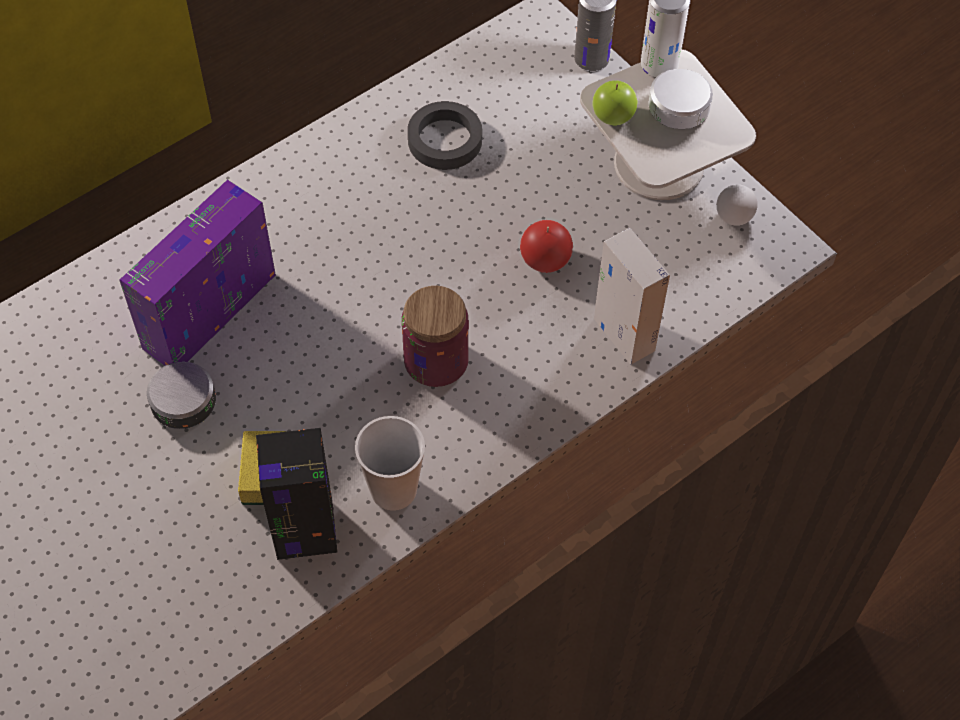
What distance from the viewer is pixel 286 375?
6.779 feet

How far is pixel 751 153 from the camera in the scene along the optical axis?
3.350 metres

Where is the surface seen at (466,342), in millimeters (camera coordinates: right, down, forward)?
(-17, -22, 2011)

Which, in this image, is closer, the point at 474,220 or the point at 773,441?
the point at 773,441

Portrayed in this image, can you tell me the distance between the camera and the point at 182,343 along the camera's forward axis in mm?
2036

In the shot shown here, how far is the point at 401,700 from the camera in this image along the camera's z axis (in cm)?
138.5

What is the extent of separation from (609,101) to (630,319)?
312 millimetres

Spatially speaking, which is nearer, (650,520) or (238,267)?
(650,520)

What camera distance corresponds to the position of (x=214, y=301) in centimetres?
204.5

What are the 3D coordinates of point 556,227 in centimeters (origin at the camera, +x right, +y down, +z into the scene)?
(10.3, -17.8, 211.6)

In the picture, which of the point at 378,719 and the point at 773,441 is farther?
the point at 773,441

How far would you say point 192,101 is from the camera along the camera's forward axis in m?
3.289

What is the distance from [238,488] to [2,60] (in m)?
1.299

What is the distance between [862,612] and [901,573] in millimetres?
110

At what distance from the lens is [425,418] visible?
2.034 metres

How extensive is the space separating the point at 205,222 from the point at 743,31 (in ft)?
6.210

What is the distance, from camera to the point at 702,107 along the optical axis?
2124 millimetres
